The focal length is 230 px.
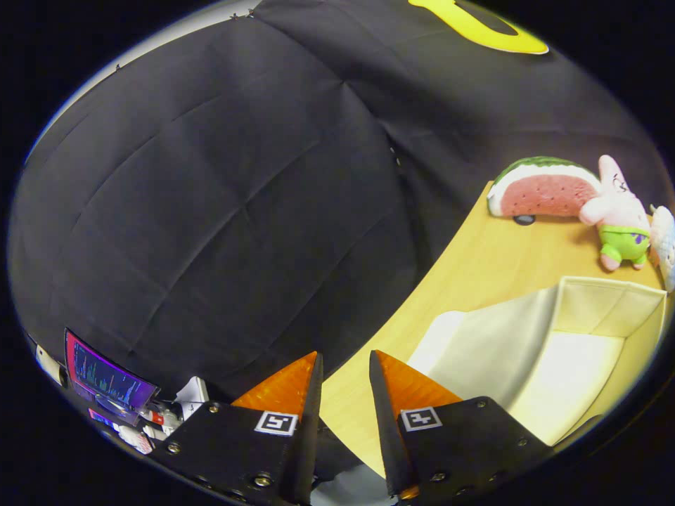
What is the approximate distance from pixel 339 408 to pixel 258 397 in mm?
338

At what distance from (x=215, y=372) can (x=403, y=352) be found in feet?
2.024

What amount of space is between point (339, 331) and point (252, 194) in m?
0.611

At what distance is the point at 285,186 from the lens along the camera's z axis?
0.598 meters

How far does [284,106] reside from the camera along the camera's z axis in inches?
20.83

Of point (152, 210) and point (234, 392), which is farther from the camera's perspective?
point (234, 392)

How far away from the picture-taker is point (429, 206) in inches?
33.74

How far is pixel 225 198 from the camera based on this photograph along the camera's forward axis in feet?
1.724

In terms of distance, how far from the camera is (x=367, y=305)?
2.790 ft

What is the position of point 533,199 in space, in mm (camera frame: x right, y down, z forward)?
(388, -130, 324)

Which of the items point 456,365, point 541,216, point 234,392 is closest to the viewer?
point 456,365

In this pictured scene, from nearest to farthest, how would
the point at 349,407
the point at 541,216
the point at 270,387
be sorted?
the point at 270,387 → the point at 349,407 → the point at 541,216

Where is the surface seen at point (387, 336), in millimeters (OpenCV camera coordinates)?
(95, 183, 410)

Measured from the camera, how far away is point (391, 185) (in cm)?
77.3

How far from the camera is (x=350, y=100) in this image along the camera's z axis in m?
0.617

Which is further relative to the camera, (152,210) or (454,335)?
(152,210)

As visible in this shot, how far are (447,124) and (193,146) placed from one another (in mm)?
704

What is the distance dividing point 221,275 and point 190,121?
0.494m

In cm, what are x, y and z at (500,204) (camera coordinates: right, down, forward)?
(35.8, -12.9, 40.6)

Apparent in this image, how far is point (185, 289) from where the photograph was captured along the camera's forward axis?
0.512 m

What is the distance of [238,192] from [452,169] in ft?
2.177

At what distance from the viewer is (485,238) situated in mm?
438

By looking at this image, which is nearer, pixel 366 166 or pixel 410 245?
pixel 366 166
